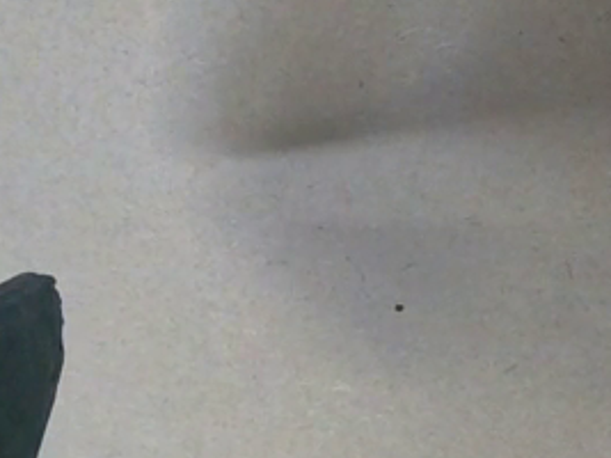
Prompt: what depth is pixel <287, 81> at
Give it in cm. Round it.
Response: The camera is 17 cm from pixel <287, 81>.

Prompt: Any idea how far pixel <287, 81> is from pixel <76, 225> (cm)? Round it.
Response: Roughly 6 cm in a straight line.

Prompt: Check: pixel <275, 60> nearer than 7 cm to camera? (Y/N)
Response: N

Prompt: Along the viewing direction, how far away is pixel <76, 225> (cm)? Round it.
Response: Close to 21 cm.

Prompt: More than 30 cm between the camera and pixel <161, 90>? (Y/N)
Response: N

Prompt: In the actual world, pixel <5, 429> is how far from pixel <328, 454> (cm)? Round it.
Response: Around 10 cm.

